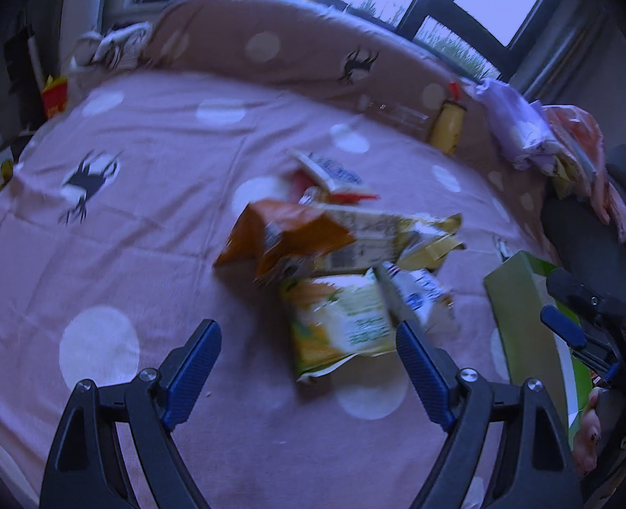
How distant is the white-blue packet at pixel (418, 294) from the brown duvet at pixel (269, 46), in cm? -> 51.3
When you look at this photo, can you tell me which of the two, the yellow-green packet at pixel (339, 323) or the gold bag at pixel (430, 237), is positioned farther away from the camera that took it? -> gold bag
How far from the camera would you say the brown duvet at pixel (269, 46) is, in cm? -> 37.5
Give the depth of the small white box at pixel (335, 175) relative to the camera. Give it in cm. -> 24.4
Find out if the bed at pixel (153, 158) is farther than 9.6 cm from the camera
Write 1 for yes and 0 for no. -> 1
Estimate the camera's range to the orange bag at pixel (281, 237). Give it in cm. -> 14.4
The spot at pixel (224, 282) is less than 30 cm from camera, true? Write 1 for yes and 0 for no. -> 1
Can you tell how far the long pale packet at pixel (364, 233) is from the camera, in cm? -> 21.6
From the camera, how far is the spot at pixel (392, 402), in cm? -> 16.2
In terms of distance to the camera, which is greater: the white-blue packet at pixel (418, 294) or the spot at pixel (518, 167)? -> spot at pixel (518, 167)
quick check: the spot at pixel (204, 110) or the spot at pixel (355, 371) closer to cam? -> spot at pixel (355, 371)
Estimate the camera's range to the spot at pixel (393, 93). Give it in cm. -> 45.3
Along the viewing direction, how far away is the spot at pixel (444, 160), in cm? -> 45.8
